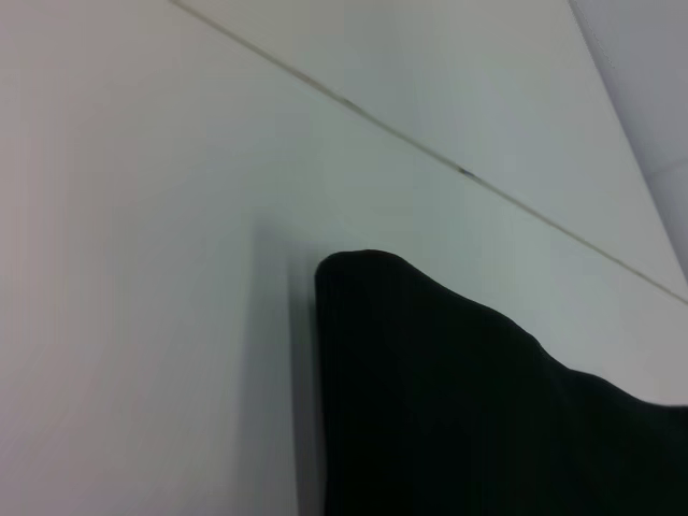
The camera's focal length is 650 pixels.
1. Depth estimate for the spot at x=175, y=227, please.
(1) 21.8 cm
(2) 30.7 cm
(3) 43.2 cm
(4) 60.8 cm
(1)
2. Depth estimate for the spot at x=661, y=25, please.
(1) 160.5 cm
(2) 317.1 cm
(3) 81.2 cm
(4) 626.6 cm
(3)
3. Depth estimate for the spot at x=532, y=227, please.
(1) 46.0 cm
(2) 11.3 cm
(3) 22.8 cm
(1)
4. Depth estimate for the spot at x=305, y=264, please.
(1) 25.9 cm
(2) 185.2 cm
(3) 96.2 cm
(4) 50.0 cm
(1)
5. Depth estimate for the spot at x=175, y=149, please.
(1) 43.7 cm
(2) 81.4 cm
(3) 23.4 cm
(3)
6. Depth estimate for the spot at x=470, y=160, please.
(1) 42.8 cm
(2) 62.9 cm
(1)
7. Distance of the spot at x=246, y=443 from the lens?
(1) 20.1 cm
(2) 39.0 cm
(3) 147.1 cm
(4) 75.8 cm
(1)
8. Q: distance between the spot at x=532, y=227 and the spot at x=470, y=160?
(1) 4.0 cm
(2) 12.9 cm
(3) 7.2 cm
(3)
